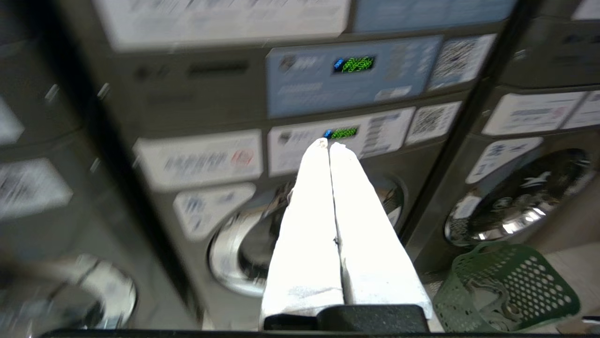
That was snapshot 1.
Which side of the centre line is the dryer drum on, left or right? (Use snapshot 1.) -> right
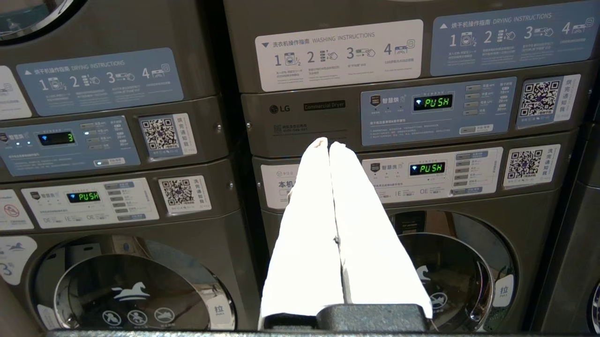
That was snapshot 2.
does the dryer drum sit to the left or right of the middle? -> left
